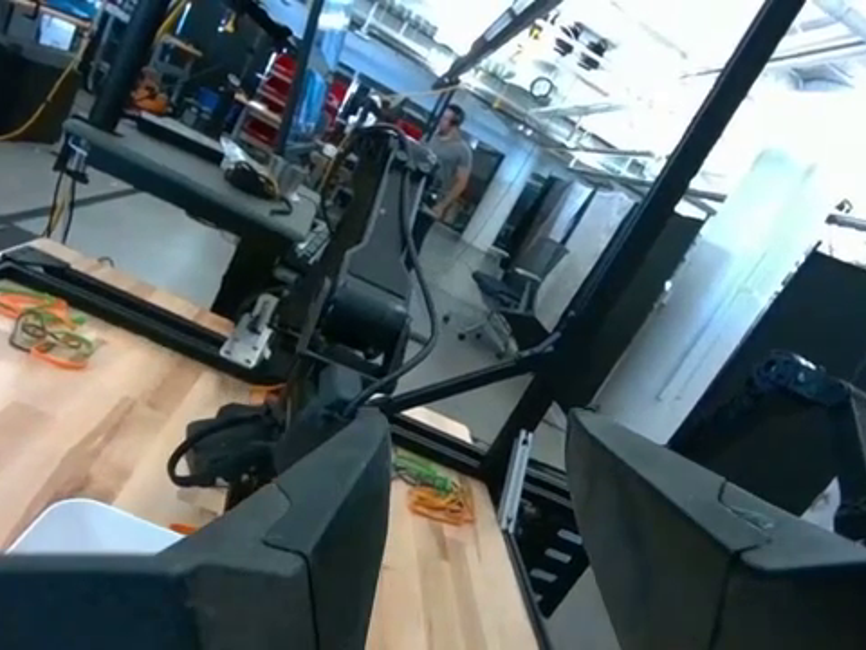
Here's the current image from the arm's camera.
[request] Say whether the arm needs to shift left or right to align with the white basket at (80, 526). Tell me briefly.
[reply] My answer: left.
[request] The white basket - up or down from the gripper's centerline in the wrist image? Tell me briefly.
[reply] Should be down.
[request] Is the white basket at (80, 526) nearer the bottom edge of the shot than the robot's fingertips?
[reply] Yes.
